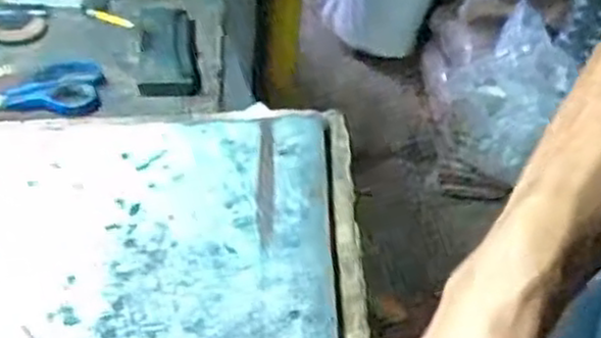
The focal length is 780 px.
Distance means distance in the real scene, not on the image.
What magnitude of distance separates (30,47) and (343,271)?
442mm

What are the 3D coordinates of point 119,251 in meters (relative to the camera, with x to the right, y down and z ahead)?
(-0.130, 0.059, 0.554)

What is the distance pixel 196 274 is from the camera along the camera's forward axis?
538mm

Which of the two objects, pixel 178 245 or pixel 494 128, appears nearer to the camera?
pixel 178 245

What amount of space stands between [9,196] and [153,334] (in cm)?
17.9

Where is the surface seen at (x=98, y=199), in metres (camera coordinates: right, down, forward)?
(-0.154, 0.023, 0.590)

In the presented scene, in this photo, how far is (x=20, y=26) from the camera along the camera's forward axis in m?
0.819

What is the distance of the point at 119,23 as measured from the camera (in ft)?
2.726

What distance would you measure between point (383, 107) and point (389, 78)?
0.137m

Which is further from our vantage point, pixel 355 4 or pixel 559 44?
pixel 355 4

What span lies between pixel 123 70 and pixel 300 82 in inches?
65.22

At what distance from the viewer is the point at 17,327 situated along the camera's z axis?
507mm

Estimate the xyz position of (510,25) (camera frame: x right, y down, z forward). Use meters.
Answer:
(0.520, -0.355, 1.937)

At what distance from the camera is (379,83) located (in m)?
2.378

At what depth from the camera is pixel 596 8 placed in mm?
1732

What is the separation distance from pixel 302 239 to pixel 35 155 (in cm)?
23.4

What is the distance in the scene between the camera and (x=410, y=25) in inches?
93.79

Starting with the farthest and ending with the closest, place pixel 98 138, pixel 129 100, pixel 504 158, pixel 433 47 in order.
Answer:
pixel 433 47, pixel 504 158, pixel 129 100, pixel 98 138

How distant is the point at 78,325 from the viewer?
509 millimetres

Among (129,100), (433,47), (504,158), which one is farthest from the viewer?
(433,47)

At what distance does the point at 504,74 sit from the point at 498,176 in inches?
9.56

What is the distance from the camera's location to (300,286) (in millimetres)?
523

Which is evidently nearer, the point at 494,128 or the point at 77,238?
the point at 77,238
